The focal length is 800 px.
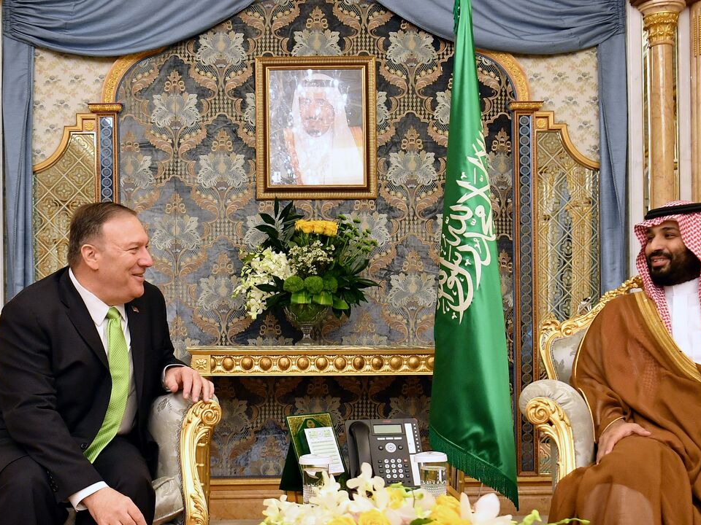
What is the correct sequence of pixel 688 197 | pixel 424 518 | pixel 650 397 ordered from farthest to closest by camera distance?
pixel 688 197
pixel 650 397
pixel 424 518

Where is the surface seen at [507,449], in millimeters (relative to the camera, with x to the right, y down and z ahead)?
(616, 733, 3105)

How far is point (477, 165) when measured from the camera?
10.7 ft

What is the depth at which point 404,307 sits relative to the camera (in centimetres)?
429

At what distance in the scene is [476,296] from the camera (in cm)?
320

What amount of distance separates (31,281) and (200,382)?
1801 millimetres

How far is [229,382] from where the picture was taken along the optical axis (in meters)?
4.34

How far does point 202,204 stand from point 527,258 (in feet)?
5.78

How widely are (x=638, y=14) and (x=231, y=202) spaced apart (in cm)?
236

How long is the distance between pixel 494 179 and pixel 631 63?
0.92 m

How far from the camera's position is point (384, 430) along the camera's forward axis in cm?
301

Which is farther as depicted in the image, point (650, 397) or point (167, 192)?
point (167, 192)

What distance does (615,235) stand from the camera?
4064 mm

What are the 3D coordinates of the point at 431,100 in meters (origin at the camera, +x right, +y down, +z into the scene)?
(0.44, -0.88, 4.32)

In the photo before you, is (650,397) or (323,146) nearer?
(650,397)

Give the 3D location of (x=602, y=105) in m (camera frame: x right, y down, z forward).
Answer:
(1.32, -0.83, 4.15)

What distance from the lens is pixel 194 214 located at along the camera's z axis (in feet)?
14.3

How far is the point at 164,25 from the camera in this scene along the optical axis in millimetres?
4267

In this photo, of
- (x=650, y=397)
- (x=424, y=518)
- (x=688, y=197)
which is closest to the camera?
(x=424, y=518)

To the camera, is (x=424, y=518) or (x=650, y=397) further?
(x=650, y=397)

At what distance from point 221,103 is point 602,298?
7.40ft

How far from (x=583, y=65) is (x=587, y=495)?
2573 millimetres

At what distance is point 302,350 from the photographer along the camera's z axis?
3.83 m
